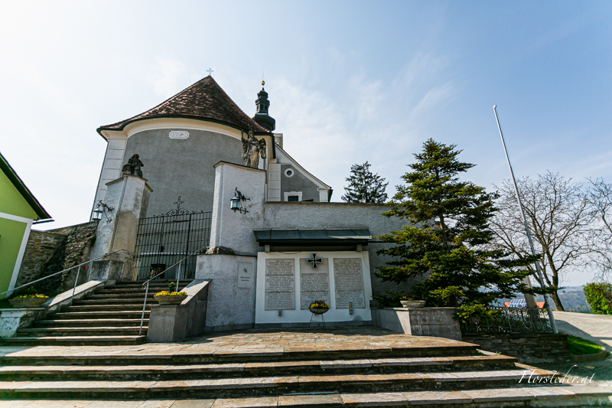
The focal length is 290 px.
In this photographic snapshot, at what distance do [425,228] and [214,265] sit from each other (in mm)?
7060

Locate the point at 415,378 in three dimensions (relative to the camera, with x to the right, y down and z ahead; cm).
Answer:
(176, 282, 469)

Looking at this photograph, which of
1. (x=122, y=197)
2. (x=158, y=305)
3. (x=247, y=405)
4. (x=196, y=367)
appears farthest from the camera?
(x=122, y=197)

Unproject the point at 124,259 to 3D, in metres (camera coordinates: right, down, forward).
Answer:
(-6.41, 1.94, 10.24)

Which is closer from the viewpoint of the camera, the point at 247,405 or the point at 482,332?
the point at 247,405

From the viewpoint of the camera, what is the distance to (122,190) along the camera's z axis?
10.9 meters

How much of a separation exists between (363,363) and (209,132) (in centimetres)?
1354

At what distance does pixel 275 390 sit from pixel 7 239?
12192 millimetres

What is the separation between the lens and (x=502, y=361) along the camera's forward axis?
5328mm

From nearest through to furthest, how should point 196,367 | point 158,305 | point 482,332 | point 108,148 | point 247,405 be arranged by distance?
point 247,405, point 196,367, point 158,305, point 482,332, point 108,148

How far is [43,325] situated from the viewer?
24.0 ft

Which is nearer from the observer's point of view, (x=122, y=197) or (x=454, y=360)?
(x=454, y=360)

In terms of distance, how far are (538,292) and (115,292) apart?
41.4 feet

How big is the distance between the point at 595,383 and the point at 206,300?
9154mm

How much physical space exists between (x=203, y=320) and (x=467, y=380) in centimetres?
695

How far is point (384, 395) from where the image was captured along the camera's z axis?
4.36 meters

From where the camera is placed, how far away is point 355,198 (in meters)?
33.2

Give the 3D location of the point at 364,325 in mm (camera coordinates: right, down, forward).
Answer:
(1988, 4132, 9859)

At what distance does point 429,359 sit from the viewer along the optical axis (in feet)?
17.5

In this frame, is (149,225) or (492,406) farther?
(149,225)

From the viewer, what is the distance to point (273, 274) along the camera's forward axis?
10.1 m

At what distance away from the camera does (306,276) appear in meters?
10.2

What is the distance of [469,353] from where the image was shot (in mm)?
5762
